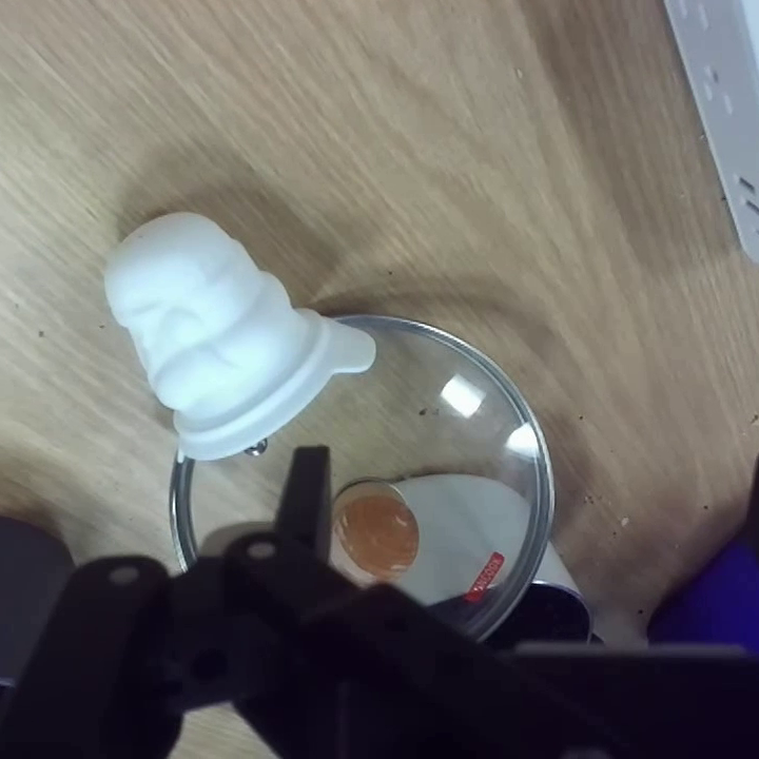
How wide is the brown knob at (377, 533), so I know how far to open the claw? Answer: 3.0 centimeters
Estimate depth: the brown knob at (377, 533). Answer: 30.4 centimeters
